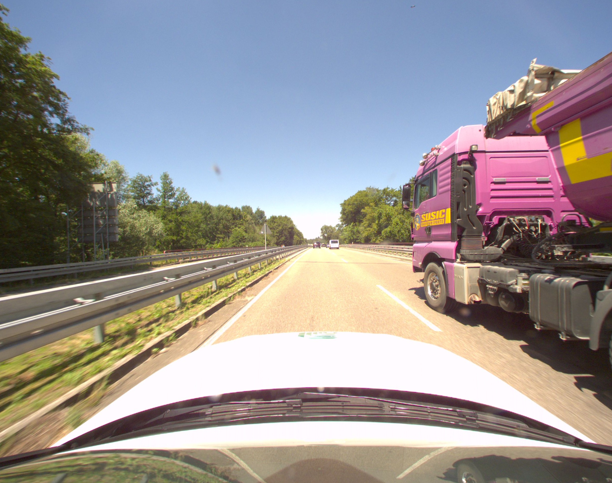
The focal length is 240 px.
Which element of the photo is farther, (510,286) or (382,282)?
(382,282)

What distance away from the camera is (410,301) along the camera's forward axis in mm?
5630

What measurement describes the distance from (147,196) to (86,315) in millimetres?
60126

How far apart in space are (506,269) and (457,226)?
52.2 inches

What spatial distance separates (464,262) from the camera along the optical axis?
4.15 meters

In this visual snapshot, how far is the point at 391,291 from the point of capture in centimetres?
667

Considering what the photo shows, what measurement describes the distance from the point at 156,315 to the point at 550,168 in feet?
23.3

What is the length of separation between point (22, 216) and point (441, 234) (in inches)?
774

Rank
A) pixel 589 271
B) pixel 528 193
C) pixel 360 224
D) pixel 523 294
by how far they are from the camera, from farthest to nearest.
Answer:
pixel 360 224 > pixel 528 193 > pixel 523 294 > pixel 589 271

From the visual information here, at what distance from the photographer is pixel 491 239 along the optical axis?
11.9 feet

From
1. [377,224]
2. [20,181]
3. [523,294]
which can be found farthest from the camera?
[377,224]

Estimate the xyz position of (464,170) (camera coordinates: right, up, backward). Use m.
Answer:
(2.70, 1.19, -4.00)

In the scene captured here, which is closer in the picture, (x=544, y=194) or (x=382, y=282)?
(x=544, y=194)

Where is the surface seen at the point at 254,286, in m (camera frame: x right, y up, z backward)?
(-1.72, -1.47, -8.05)

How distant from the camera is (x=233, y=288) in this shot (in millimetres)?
6919

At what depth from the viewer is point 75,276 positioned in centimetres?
1379

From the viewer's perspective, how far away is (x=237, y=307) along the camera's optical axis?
5639 mm

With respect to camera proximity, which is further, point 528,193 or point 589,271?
point 528,193

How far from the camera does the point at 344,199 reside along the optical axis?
6724 centimetres

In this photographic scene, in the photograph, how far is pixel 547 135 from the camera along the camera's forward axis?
3.48 metres

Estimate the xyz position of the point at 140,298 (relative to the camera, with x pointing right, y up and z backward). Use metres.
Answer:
(-2.70, -0.92, -4.06)

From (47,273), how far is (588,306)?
18169 millimetres

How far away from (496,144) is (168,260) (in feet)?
81.3
